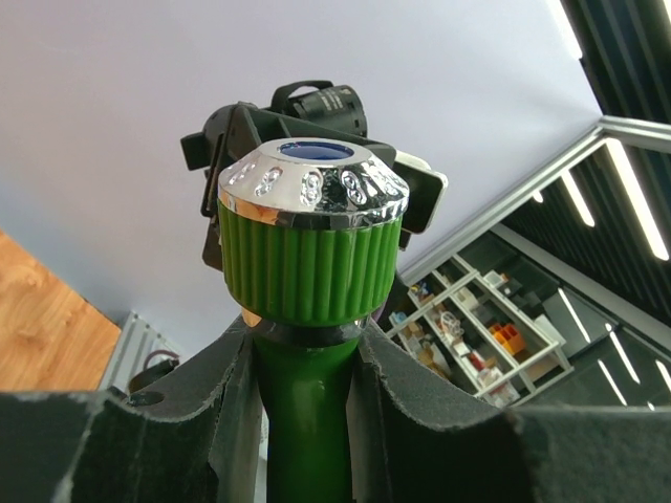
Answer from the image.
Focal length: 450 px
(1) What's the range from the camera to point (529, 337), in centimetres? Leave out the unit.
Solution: 455.6
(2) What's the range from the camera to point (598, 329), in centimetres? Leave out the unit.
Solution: 456.6
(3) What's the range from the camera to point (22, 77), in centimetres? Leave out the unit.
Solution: 65.5
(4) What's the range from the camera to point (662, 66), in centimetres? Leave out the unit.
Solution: 245.9
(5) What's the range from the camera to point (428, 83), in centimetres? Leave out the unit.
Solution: 78.1
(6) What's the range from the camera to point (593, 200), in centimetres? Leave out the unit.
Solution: 406.1
